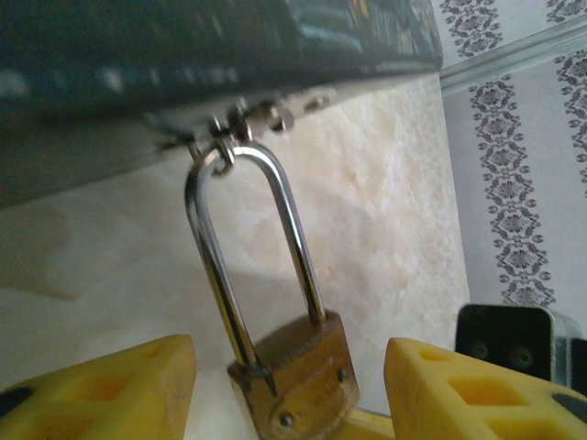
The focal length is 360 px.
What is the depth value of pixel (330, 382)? ~9.9 cm
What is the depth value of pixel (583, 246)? ~53.5 cm
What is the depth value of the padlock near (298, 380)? ~9.1 cm
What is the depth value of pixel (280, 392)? ~8.8 cm
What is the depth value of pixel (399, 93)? ~40.7 cm
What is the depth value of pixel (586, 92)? ~57.3 cm
